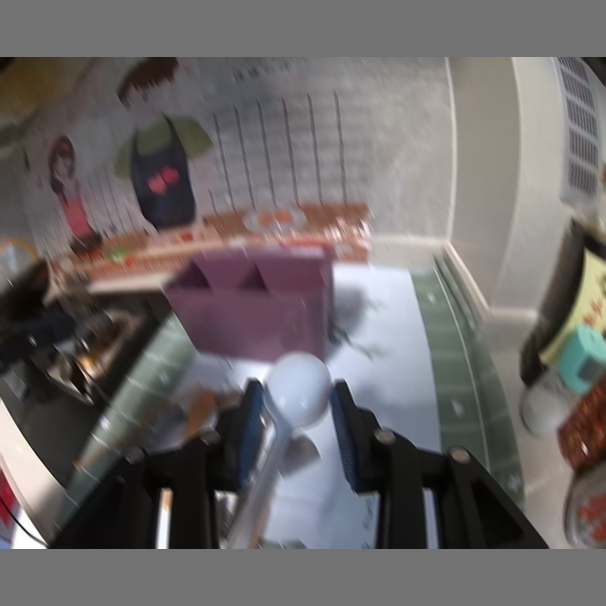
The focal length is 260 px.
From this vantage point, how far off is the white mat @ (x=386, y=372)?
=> ~26.9 cm
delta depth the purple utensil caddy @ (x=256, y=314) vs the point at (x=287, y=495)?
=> ~7.5 cm
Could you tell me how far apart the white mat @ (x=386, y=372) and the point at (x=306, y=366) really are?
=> ~17.2 cm
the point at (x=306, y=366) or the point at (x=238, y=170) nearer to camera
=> the point at (x=306, y=366)
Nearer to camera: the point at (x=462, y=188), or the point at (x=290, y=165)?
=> the point at (x=462, y=188)
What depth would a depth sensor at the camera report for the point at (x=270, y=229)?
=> ~46.4 cm
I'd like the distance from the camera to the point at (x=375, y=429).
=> ~8.3 cm
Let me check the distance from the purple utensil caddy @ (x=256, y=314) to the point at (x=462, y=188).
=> ~35.0 cm
